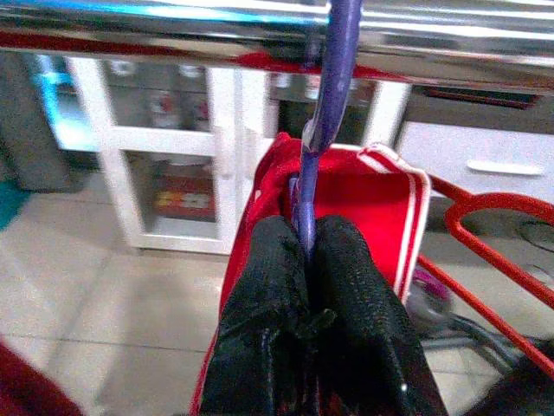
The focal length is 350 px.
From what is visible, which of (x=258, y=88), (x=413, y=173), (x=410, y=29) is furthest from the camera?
(x=258, y=88)

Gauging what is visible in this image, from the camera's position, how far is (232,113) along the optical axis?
77.2 cm

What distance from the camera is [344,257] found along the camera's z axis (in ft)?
0.237

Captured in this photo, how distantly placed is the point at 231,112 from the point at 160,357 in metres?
0.619

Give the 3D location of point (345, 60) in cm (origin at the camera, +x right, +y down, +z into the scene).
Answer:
(1.3, -2.7, 6.6)

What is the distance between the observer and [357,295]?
0.064 metres

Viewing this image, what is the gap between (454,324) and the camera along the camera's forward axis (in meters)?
0.914

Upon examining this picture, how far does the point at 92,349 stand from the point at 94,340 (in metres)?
0.024

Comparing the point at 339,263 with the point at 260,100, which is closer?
the point at 339,263

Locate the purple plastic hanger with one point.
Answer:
(325, 113)

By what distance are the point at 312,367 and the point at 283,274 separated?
0.017 metres

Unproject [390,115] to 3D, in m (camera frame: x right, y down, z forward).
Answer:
(0.242, -0.188, 0.751)

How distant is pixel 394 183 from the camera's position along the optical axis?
13.2cm

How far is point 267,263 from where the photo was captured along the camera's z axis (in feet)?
0.229

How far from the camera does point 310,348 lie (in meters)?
0.062

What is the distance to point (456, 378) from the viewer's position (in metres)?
0.875

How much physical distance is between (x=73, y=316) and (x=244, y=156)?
63.2 centimetres

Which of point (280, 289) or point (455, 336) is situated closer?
point (280, 289)
